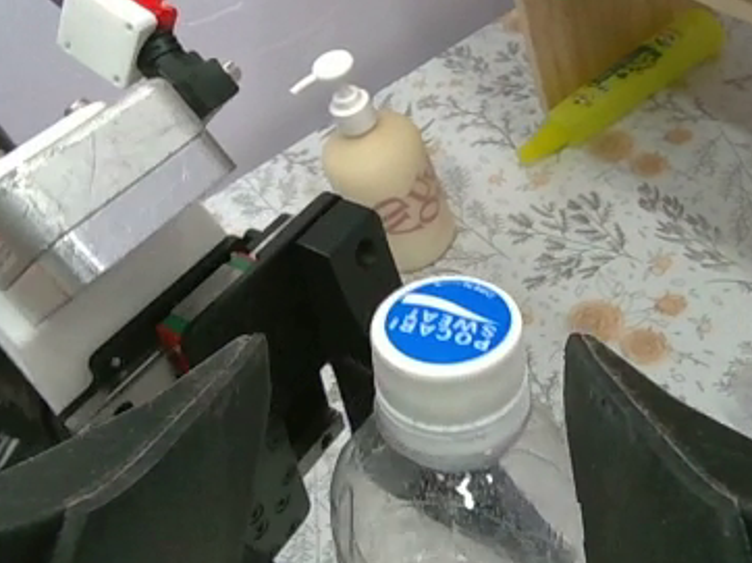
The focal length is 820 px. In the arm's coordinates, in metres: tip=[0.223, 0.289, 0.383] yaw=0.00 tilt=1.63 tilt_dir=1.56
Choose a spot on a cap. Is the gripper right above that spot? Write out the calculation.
Cap: at (447, 335)
Where the gripper would land: (414, 355)
Offset right in the picture ≈ 0.006 m
Offset up in the picture ≈ 0.003 m
Picture right, in the arm's axes = (cos(yaw), sin(yaw)) = (cos(0.00), sin(0.00)) = (1.000, 0.000)
Picture up, in the arm's axes = (-sin(yaw), cos(yaw)) = (0.000, 1.000)
Move = offset right · picture right + offset up · picture up = 0.006 · (1.000, 0.000) + 0.003 · (0.000, 1.000) = (0.006, 0.003) m
Target = tip + move = (0.223, 0.289) + (0.006, 0.003) = (0.229, 0.292) m
Length of the move = √(0.006² + 0.003²) = 0.007 m
Lined up (within 0.02 m)? 0.007 < 0.02, so yes
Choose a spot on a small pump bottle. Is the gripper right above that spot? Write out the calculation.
Small pump bottle: at (377, 163)
Where the gripper would land: (414, 355)
Offset right in the picture ≈ -0.108 m
Offset up in the picture ≈ 0.361 m
Picture right, in the arm's axes = (cos(yaw), sin(yaw)) = (cos(0.00), sin(0.00)) = (1.000, 0.000)
Picture up, in the arm's axes = (-sin(yaw), cos(yaw)) = (0.000, 1.000)
Move = offset right · picture right + offset up · picture up = -0.108 · (1.000, 0.000) + 0.361 · (0.000, 1.000) = (-0.108, 0.361) m
Target = tip + move = (0.223, 0.289) + (-0.108, 0.361) = (0.115, 0.650) m
Length of the move = √((-0.108)² + 0.361²) = 0.377 m
Lined up (within 0.02 m)? 0.377 ≥ 0.02, so no
